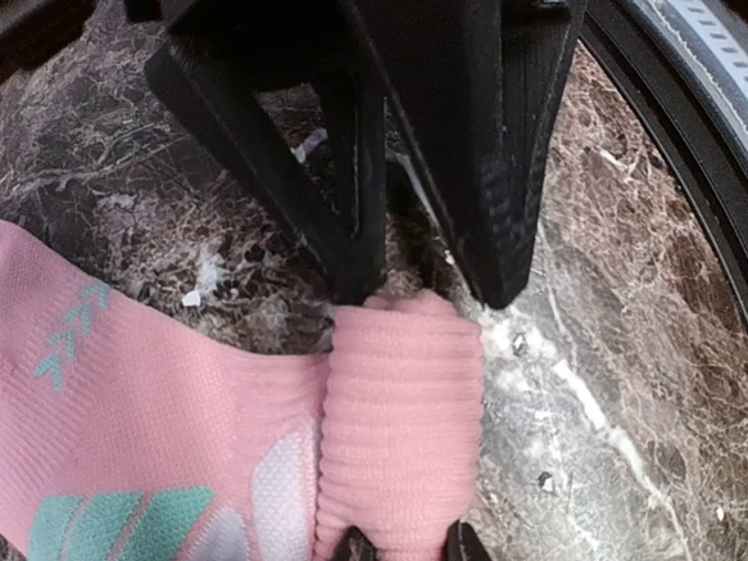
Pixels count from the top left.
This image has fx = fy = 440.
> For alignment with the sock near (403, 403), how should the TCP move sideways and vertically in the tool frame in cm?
Left: 0.2 cm, up: 3.5 cm
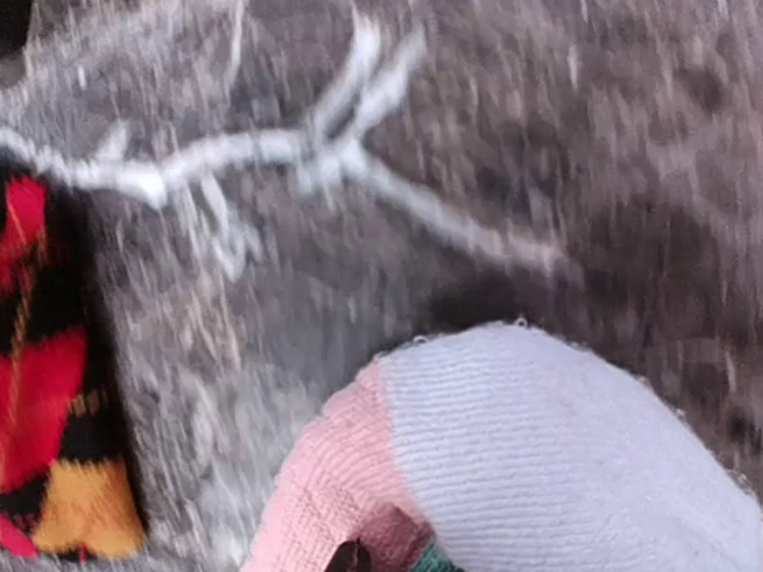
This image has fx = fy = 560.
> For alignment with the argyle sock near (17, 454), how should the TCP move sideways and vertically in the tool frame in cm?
Left: 9.1 cm, up: 0.8 cm
